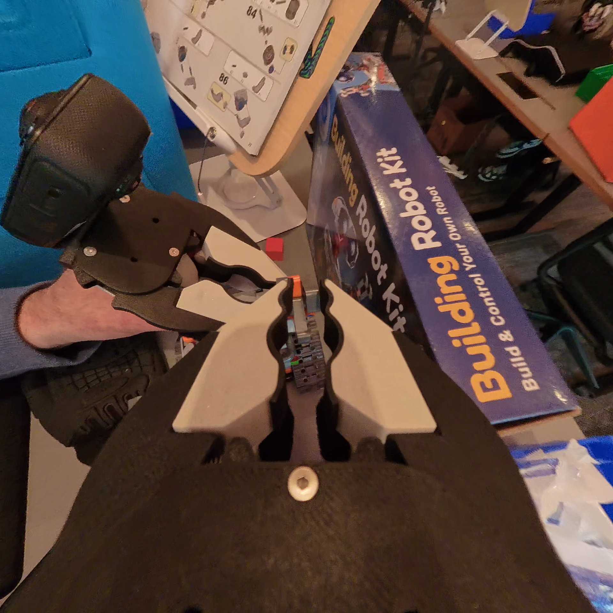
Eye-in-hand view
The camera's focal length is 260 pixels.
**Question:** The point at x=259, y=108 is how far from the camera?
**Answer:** Around 9.5 inches

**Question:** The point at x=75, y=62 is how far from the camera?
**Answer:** Around 8.3 inches

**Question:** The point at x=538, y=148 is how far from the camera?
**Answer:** Around 74.1 inches

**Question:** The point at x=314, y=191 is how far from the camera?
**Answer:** Around 13.1 inches

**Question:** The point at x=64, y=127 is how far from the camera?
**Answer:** Around 3.2 inches

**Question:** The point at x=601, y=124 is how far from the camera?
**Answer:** Around 42.1 inches

